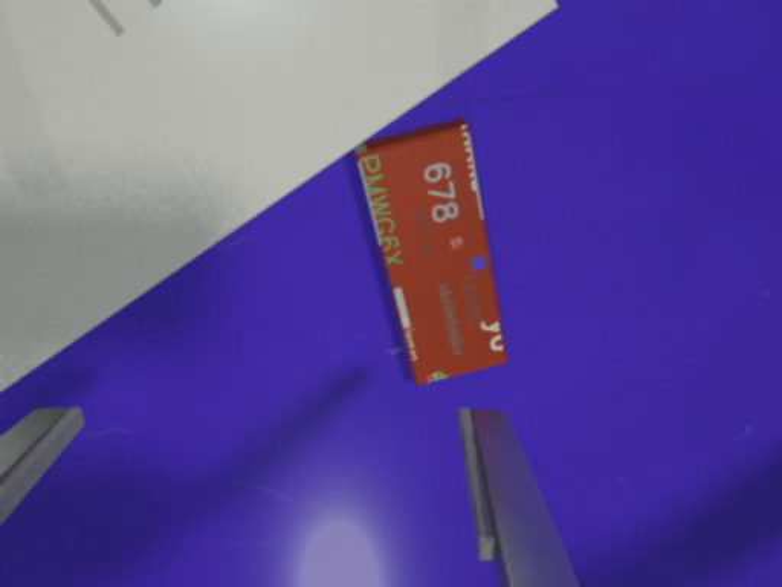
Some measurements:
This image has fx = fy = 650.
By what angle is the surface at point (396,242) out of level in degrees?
Approximately 0 degrees
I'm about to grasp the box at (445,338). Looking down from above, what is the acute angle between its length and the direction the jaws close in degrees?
Approximately 78 degrees
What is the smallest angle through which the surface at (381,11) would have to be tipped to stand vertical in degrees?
Approximately 90 degrees
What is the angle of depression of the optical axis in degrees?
Approximately 61 degrees
